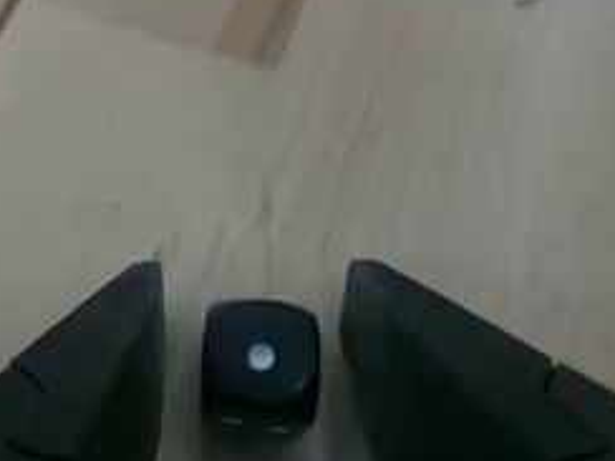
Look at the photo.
What depth does the camera see the tiny dark cube at? Give it in centimetres. A rough figure will do.
Answer: About 10cm.
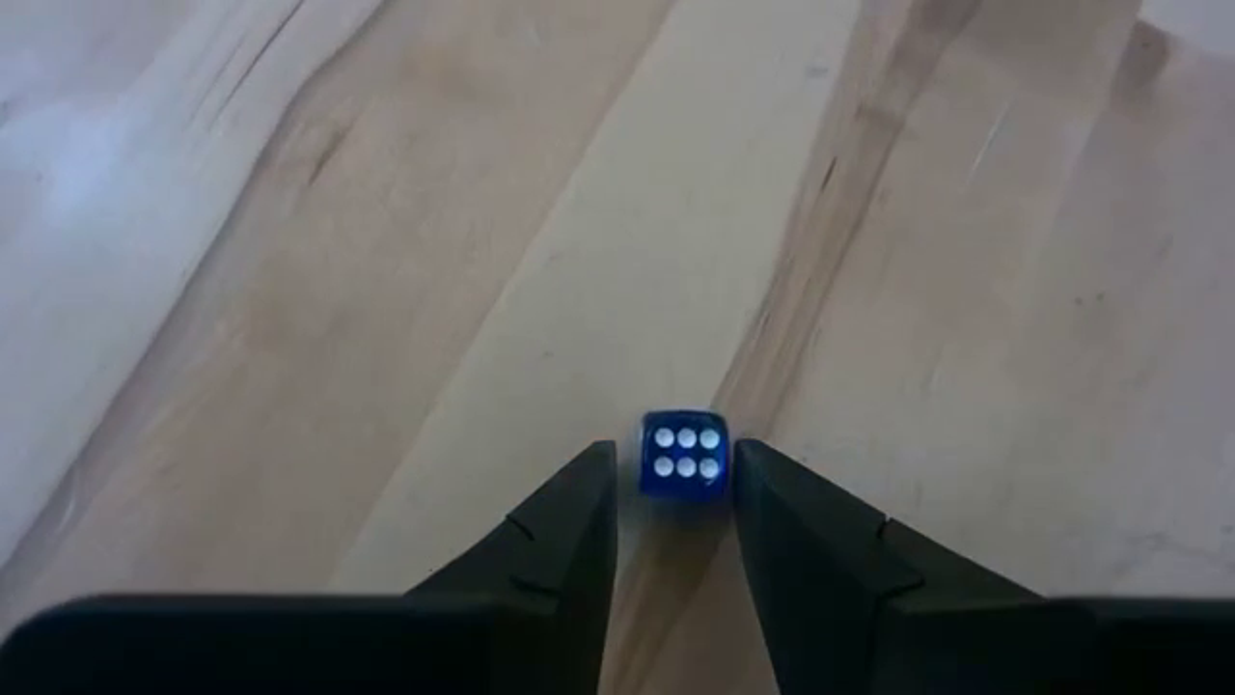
What depth does the camera see the tiny glossy blue die at? Give it in centimetres. A rough figure will do.
Answer: About 10cm.
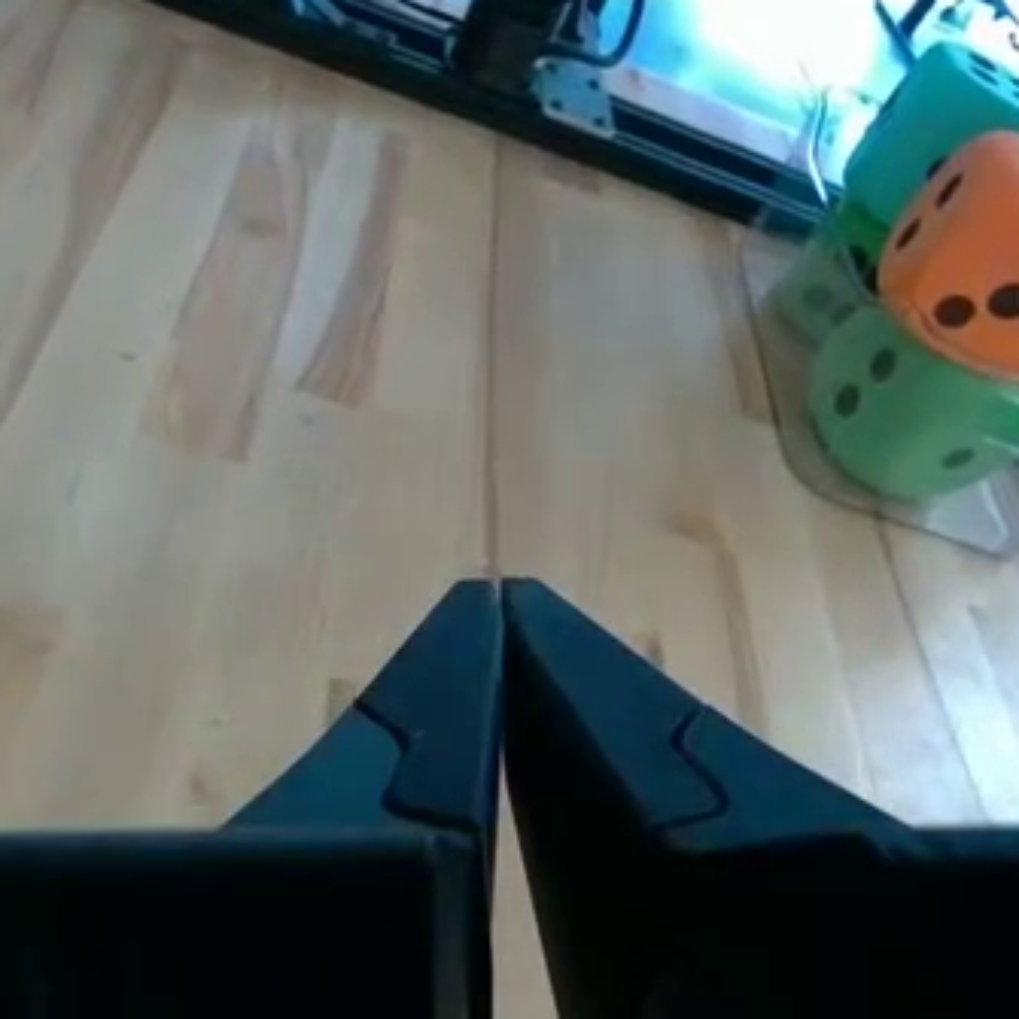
What depth does the camera see the orange die @ (1014, 260) at? Give it in centimetres. A rough figure will do.
Answer: About 42cm.
